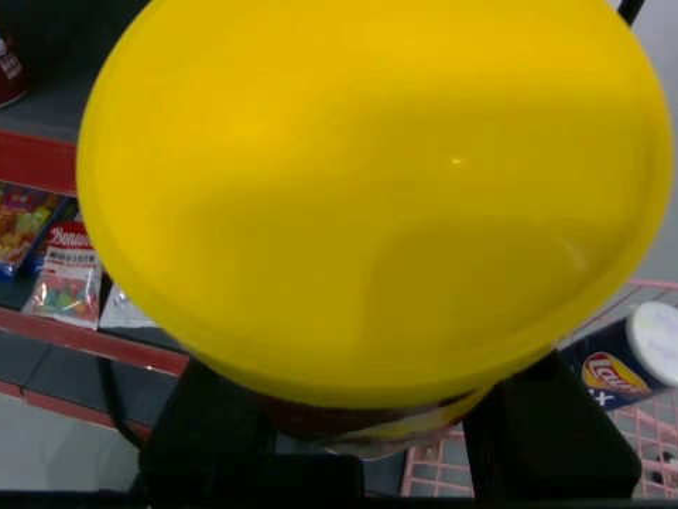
How far does the camera sit from the navy can at x=644, y=359? Tell me briefly.
360 millimeters, roughly.
Which of the point at x=38, y=316 and the point at x=43, y=64 is at the front, depth-wise? Answer in a sentence.
I'd say the point at x=43, y=64.
Tell me if the point at x=21, y=460 is beyond 620 millimeters from the camera. Reply YES or NO.
YES.
What distance is the point at x=100, y=417 from the camera at? Tell me briefly.
Maybe 1021 millimeters.
camera to the point at x=69, y=453 distance pls
Answer in a sentence.
Its depth is about 1045 millimeters.
In this photo, does the point at x=38, y=431 lie less than 680 millimeters from the point the shot was taken from? Reply YES or NO.
NO.
Distance of the point at x=100, y=383 from the lens? Answer in a sentence.
I'd say 1041 millimeters.
